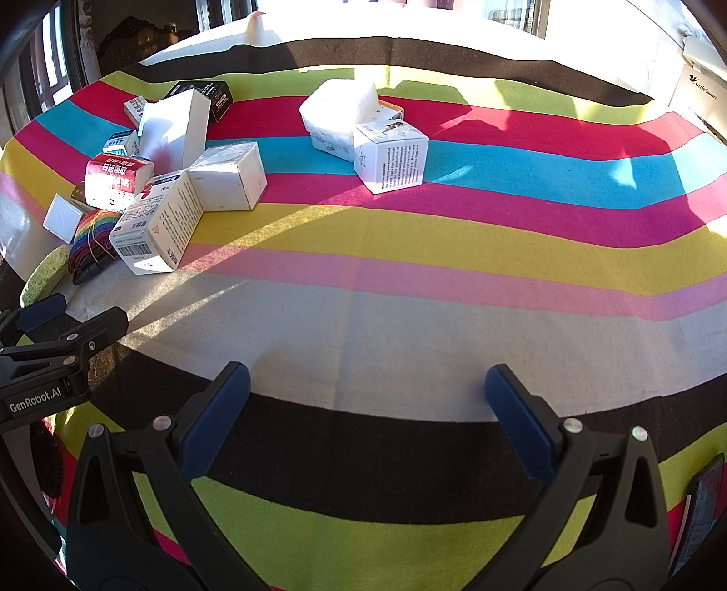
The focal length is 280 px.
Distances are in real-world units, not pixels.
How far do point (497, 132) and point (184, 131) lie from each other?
0.958ft

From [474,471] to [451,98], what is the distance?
319mm

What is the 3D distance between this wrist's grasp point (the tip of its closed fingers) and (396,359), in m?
0.016

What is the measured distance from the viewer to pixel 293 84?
254 mm

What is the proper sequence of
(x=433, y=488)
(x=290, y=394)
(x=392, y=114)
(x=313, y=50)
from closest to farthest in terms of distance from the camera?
(x=433, y=488)
(x=290, y=394)
(x=392, y=114)
(x=313, y=50)

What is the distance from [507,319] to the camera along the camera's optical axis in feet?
0.425

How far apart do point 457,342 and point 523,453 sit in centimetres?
6.3

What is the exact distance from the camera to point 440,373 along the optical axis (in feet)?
0.374

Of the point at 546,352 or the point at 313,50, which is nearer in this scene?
the point at 546,352

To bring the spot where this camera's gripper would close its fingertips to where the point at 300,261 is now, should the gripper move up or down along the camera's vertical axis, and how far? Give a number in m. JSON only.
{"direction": "up", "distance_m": 0.049}

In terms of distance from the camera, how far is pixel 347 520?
3.02 inches

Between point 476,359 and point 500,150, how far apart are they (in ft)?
0.666

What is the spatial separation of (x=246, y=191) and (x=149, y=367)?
0.126 metres

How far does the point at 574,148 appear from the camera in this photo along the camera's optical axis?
206 mm

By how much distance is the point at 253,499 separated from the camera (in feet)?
0.260

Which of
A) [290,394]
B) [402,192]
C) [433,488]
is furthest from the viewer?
[402,192]

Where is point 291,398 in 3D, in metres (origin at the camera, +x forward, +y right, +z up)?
(0.107, -0.032, -0.047)

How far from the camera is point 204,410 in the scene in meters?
0.068

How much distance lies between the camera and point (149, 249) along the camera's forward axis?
0.126 m

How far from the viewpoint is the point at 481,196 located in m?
0.191

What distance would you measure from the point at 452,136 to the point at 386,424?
248mm

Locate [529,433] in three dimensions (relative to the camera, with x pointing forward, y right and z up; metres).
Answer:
(0.066, 0.049, -0.045)

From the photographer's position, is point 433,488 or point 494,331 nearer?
point 433,488

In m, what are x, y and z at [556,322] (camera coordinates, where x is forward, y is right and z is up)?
(0.127, 0.104, -0.021)

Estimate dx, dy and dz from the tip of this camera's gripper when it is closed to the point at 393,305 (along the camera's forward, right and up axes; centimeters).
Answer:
(0.6, 1.1, 2.7)

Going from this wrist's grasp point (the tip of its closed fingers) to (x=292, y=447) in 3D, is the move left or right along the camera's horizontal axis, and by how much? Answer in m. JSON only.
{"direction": "left", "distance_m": 0.031}

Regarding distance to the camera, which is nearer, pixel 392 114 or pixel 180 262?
pixel 180 262
